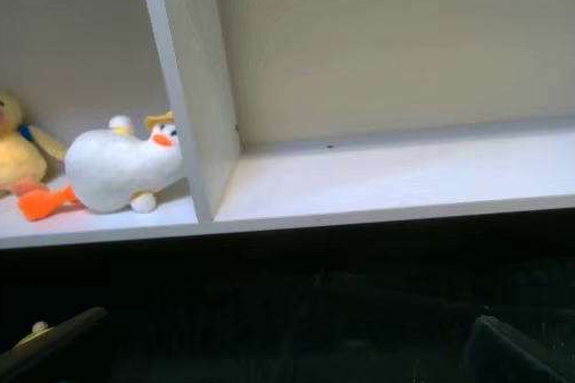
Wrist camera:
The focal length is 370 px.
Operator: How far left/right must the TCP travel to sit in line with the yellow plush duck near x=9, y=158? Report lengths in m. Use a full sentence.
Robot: Centering the tool tip on the yellow plush duck near x=9, y=158 calls for a sideways translation of 0.311 m left.
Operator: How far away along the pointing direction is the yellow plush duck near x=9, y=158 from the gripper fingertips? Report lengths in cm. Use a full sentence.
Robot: Projected onto the approach axis, the distance from the fingertips to the yellow plush duck near x=9, y=158 comes to 29.7 cm.
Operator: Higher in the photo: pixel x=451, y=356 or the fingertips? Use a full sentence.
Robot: In the photo, the fingertips appear higher than pixel x=451, y=356.
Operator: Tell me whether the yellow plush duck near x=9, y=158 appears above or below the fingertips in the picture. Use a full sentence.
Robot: In the picture, the yellow plush duck near x=9, y=158 is above the fingertips.
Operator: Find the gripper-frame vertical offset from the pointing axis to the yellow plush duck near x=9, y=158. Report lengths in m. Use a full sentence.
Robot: The up/down offset of the yellow plush duck near x=9, y=158 from the tool axis, in the end effector's frame, is 0.073 m down.
